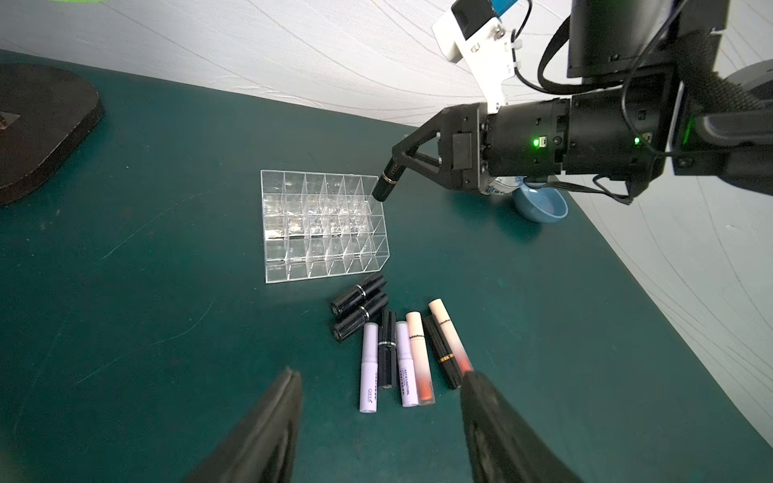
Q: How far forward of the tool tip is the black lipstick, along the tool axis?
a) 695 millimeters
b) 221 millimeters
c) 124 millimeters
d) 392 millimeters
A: b)
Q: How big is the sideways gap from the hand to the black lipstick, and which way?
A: Right by 6 millimeters.
